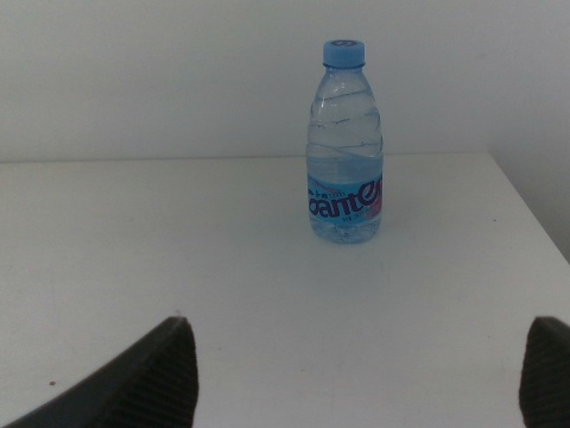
- hand lined up w/ the bottle to within 10 millimetres?
- No.
- From the fingertips, how far forward (along the gripper axis) is the bottle? Tell me briefly.
- Depth-wise, along the approach, the bottle lies in front of the fingers by 311 millimetres.
